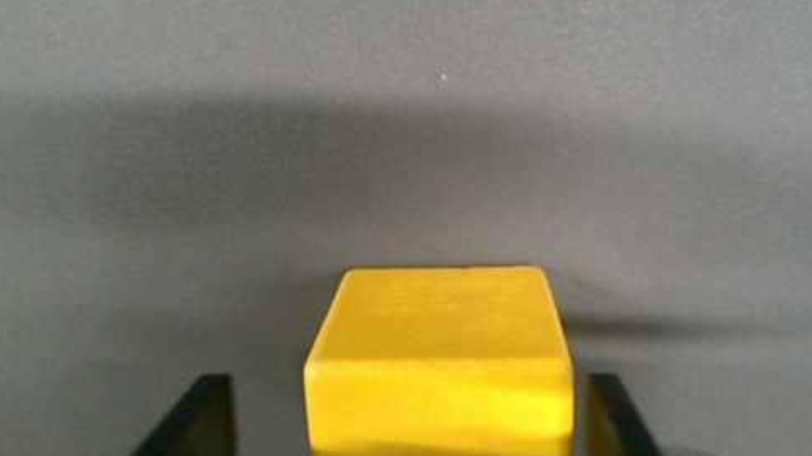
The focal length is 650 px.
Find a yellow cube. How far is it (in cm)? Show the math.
Location: (440, 366)
Endpoints: (308, 419), (572, 419)
Apparent span = 572 - 308 = 264 px
Actual span ≈ 4.7 cm
Depth = focal length × actual span / apparent span = 650 × 4.7 / 264 = 11.6 cm
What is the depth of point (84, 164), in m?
0.153
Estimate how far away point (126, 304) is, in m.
0.160
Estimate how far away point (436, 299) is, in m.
0.139
